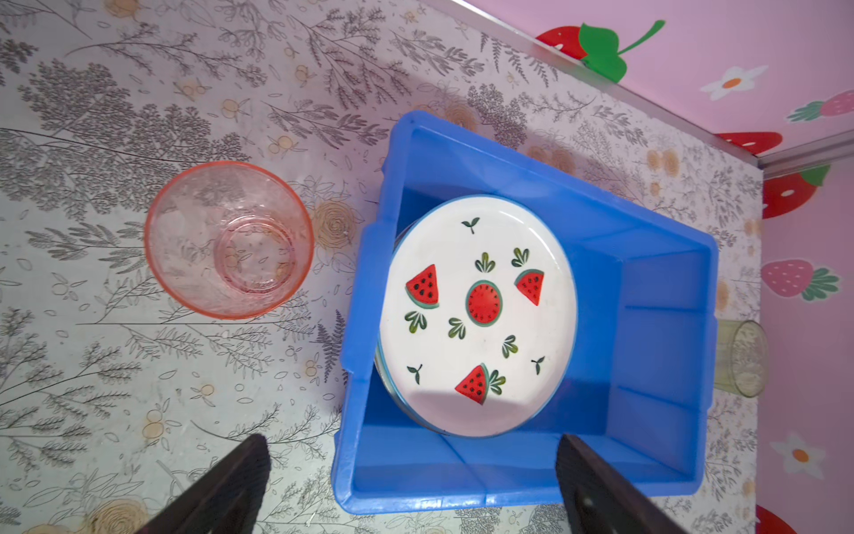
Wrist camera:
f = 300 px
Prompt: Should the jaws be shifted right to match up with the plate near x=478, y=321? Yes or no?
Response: yes

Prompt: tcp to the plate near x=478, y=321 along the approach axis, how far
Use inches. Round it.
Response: 7in

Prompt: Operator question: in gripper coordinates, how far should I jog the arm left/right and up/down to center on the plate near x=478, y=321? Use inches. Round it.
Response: right by 3in, down by 3in

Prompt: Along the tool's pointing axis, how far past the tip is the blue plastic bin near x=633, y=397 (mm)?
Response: 196mm

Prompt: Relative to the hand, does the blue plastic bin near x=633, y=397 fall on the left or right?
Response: right

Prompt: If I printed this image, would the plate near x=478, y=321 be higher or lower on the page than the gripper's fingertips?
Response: higher

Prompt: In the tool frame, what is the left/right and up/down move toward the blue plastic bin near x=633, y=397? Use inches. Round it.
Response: right by 10in, down by 7in

